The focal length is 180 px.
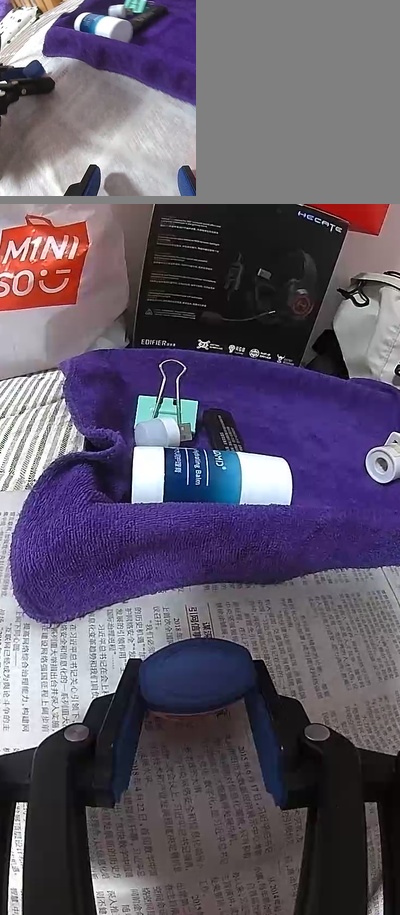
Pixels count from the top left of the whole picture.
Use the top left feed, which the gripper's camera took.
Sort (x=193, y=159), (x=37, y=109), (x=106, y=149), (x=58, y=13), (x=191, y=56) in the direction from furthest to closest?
(x=58, y=13) > (x=37, y=109) > (x=191, y=56) > (x=106, y=149) > (x=193, y=159)

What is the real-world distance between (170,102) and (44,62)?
0.189 m

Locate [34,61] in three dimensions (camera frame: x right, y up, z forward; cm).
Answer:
(-7.9, 4.5, 20.0)

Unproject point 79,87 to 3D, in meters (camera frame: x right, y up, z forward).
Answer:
(-0.021, 0.012, 0.194)

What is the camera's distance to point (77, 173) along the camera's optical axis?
0.441 ft

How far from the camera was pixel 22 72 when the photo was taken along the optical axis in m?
0.208

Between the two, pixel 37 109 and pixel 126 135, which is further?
pixel 37 109

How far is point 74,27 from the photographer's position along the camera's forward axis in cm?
22.7

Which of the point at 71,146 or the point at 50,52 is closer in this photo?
the point at 71,146

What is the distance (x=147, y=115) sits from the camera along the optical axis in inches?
5.78

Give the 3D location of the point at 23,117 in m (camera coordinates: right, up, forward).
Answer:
(-0.089, -0.020, 0.195)

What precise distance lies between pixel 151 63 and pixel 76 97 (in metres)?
0.087

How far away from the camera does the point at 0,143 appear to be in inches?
7.30

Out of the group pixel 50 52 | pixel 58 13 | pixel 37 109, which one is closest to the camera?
pixel 37 109

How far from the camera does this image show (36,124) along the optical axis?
18.2 cm

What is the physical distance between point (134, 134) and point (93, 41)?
0.344 ft

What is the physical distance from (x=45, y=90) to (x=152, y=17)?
16.7cm

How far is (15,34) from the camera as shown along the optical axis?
1026 mm

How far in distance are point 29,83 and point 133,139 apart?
12.0 cm

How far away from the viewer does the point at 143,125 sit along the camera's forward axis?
142 mm

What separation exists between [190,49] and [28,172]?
212 millimetres

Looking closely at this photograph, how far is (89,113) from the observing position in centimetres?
16.8

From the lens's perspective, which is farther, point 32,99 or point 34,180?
point 32,99
